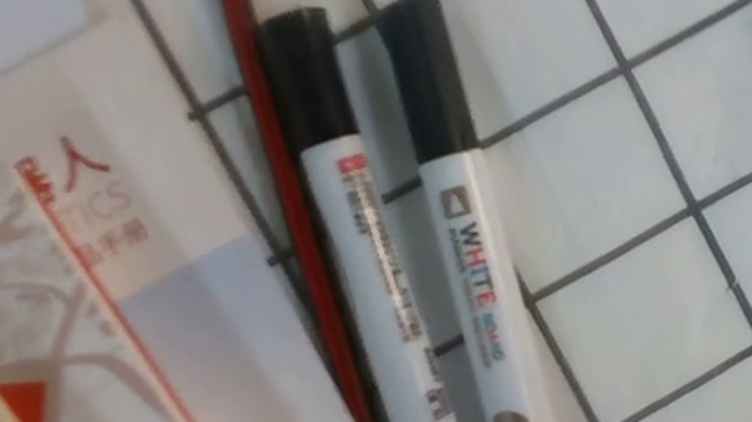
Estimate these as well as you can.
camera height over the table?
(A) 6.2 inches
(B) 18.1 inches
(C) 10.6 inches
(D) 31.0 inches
(C) 10.6 inches
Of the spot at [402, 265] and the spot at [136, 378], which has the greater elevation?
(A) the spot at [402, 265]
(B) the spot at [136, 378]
(B) the spot at [136, 378]
